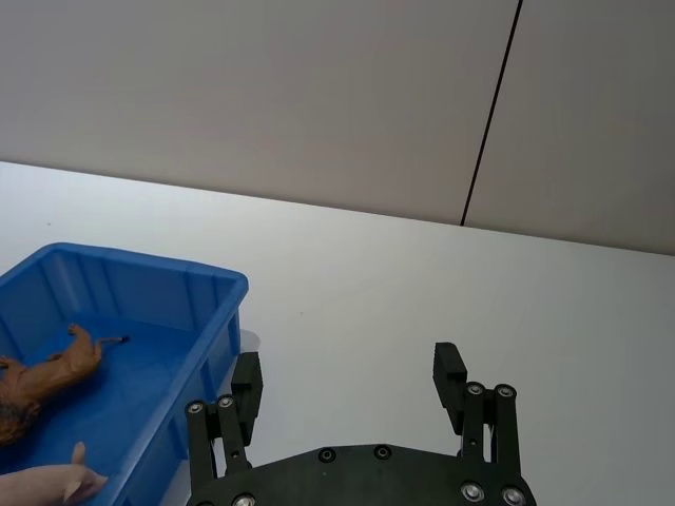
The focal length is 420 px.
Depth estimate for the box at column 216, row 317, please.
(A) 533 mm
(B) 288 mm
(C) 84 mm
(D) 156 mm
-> B
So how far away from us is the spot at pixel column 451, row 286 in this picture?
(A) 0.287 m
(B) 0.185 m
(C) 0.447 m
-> C
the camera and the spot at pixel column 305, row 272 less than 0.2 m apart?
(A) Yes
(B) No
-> B
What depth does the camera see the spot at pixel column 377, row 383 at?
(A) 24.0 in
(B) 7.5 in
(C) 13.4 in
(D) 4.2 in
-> C
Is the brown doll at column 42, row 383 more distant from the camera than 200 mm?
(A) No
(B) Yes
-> B
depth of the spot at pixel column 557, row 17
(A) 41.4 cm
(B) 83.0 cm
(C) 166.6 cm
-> A
